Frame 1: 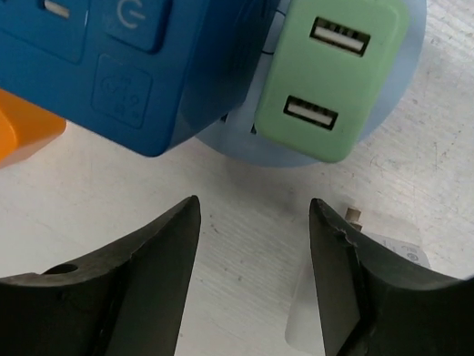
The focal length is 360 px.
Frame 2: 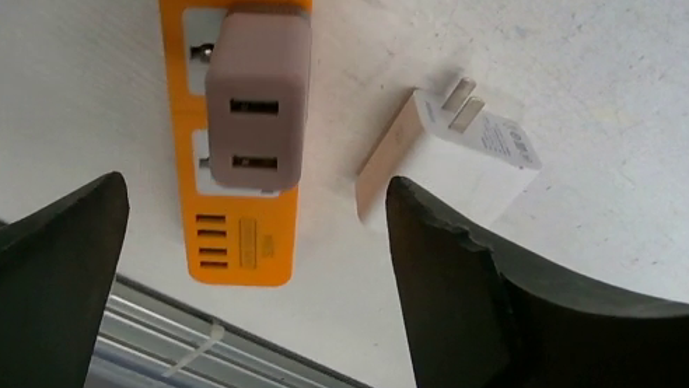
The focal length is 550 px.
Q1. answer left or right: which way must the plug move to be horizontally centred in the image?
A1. left

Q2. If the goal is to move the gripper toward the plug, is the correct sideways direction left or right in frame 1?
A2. right

